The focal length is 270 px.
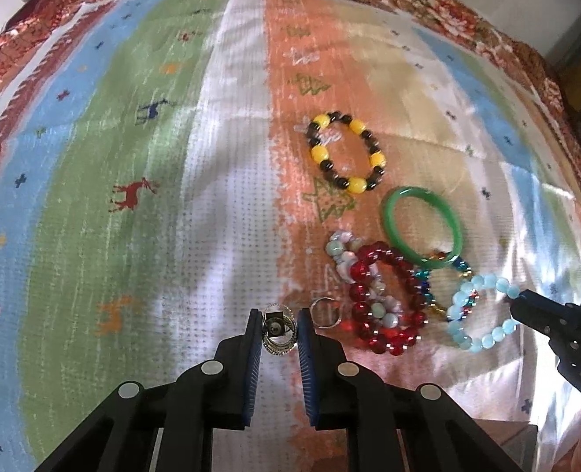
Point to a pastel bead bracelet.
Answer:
(345, 252)

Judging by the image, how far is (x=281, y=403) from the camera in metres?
0.134

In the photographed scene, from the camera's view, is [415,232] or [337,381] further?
[415,232]

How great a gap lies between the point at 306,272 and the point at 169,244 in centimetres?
8.8

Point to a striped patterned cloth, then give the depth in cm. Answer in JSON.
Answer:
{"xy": [98, 182], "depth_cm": 16.1}

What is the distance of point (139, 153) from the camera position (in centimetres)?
17.6

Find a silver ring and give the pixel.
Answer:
(277, 335)

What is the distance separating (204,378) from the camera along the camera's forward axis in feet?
0.228

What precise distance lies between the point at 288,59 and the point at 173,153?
0.180m

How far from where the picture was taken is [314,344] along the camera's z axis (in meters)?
0.090

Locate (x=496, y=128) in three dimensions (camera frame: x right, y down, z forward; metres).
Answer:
(0.329, -0.176, 0.314)

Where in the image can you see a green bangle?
(422,226)

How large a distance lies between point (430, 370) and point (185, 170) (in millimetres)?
228

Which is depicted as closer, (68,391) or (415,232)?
(68,391)

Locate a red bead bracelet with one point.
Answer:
[389,301]

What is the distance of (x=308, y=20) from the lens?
316mm

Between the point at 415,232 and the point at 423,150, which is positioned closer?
the point at 415,232

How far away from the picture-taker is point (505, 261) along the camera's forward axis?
0.696 ft

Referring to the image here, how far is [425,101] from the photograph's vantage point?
11.01 inches

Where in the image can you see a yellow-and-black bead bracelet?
(345,151)

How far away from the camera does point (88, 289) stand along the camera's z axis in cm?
13.3

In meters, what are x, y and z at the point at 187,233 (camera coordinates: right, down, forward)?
(-0.064, -0.002, 0.161)

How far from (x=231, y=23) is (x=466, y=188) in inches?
14.02
